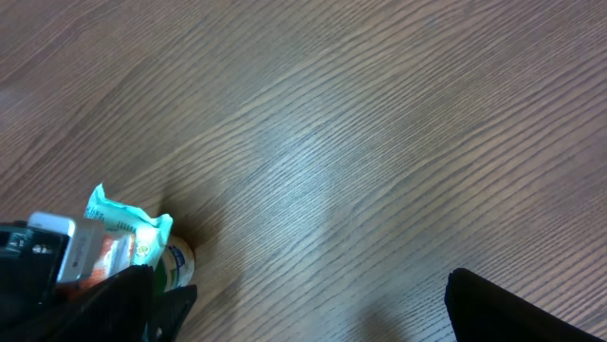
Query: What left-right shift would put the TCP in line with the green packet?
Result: 14.2 cm left.
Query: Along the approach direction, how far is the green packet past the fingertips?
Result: 13.3 cm.
